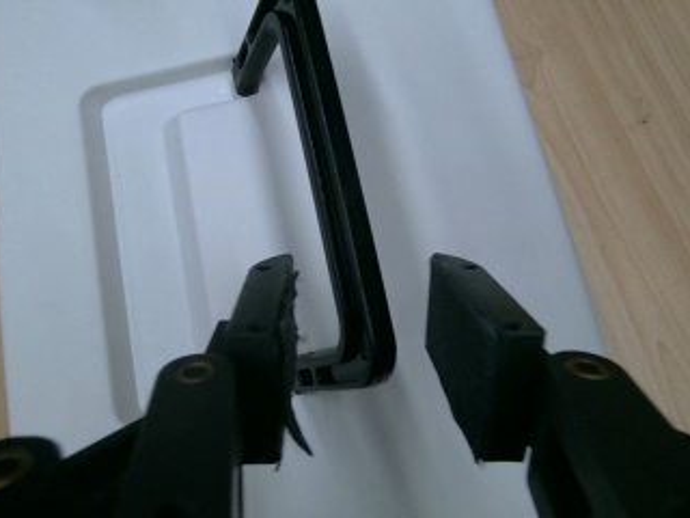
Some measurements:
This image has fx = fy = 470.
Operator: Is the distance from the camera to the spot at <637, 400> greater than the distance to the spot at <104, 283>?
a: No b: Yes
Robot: a
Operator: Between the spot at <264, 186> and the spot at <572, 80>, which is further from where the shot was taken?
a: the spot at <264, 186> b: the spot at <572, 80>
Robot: b
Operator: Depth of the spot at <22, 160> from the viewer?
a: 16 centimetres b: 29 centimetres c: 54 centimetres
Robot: a
